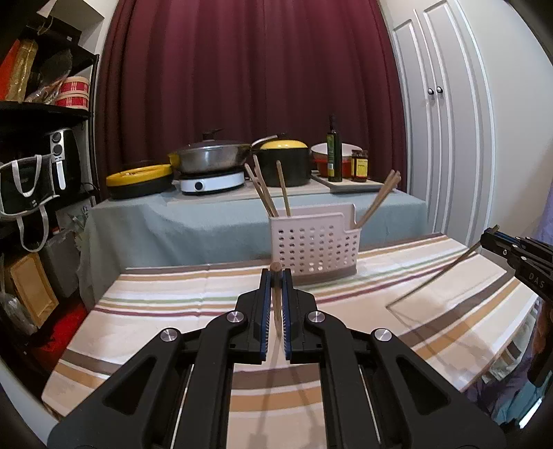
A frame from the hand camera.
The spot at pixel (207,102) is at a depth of 38 inches.
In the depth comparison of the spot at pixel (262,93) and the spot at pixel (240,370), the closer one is the spot at pixel (240,370).
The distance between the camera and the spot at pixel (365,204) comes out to 26 inches.
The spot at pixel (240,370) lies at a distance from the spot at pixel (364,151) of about 31 inches.
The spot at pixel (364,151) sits 29 inches from the camera.
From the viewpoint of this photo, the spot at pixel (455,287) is 13 inches away.
